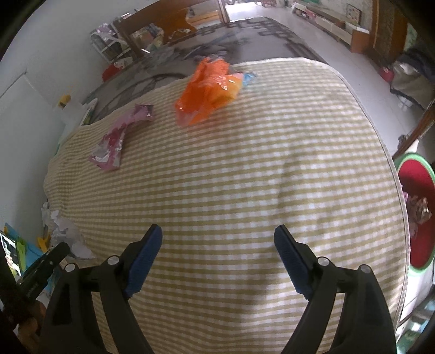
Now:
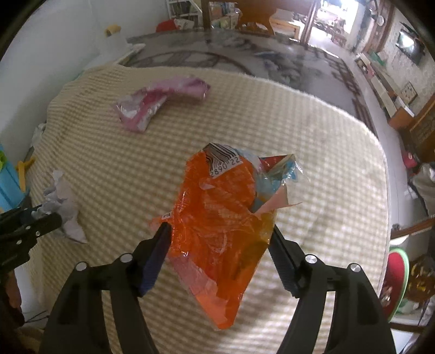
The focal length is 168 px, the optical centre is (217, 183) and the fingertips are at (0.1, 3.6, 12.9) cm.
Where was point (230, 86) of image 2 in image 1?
[170, 95]
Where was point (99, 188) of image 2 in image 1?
[104, 226]
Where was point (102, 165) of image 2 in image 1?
[100, 208]
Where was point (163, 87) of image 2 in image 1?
[117, 126]
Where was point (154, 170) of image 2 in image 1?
[135, 191]
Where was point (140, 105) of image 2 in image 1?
[109, 148]
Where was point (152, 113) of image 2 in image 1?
[119, 149]
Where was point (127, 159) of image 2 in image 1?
[114, 193]
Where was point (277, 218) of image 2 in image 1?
[243, 178]
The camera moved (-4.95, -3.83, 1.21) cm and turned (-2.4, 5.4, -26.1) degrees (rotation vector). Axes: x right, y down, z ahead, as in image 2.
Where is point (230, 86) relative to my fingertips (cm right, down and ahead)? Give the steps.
In image 1: (170, 95)
Lens distortion: too large to triangulate
Depth ≈ 24.1 cm
Right of the camera ≈ 2.1 cm
Down from the camera ≈ -15.9 cm
From the fingertips = (right, down, depth) − fingertips = (2.1, -15.9, 24.1) − (0.1, 3.6, 12.9) = (2.0, -19.5, 11.2) cm
If I closed now, would that point be between the fingertips? no
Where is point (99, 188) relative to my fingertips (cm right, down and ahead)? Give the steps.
In image 1: (104, 226)
Lens distortion: too large to triangulate
Depth ≈ 18.6 cm
Right of the camera ≈ -16.1 cm
Down from the camera ≈ 0.7 cm
From the fingertips = (right, down, depth) − fingertips = (-16.1, 0.7, 18.6) − (0.1, 3.6, 12.9) = (-16.2, -2.9, 5.7) cm
If I closed now, would that point be between the fingertips? no
